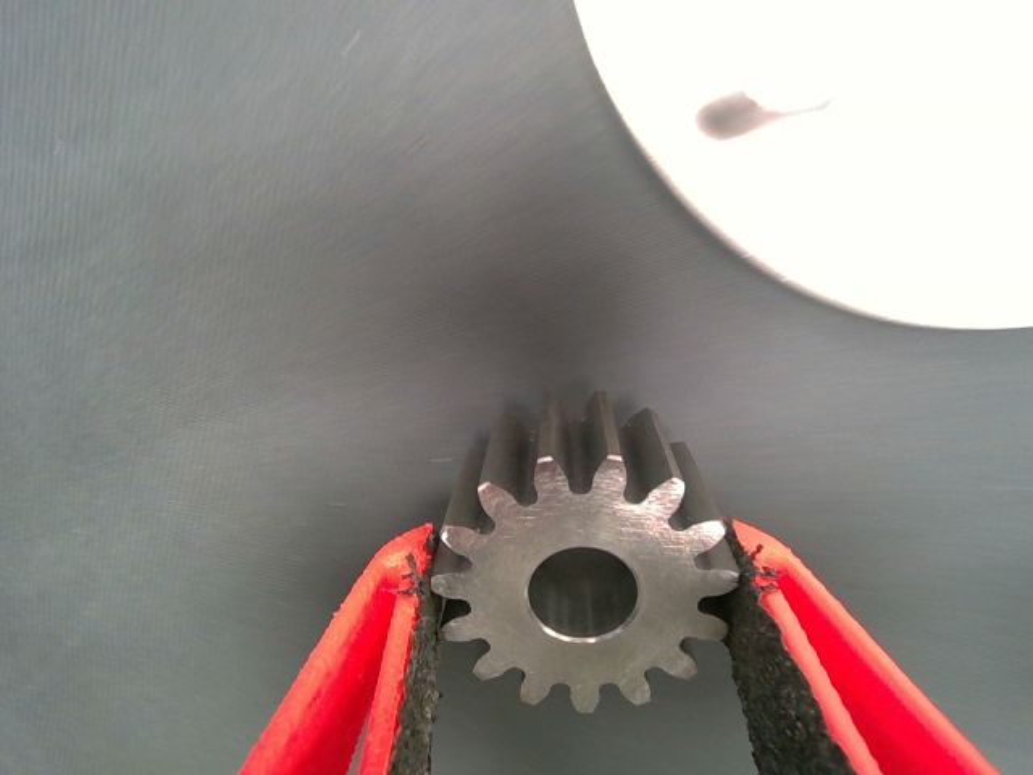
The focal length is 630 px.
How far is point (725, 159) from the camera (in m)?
0.091
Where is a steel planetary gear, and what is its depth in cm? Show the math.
Pixel: (583, 532)
Edges: (436, 591), (722, 522)
Apparent size = sqrt((722 - 436)^2 + (591 - 522)^2) = 294 px
True size ≈ 3.8 cm
Depth = focal length * true size / apparent size = 630 * 3.8 / 294 = 8.1 cm
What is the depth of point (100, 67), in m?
0.097
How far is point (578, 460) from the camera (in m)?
0.086
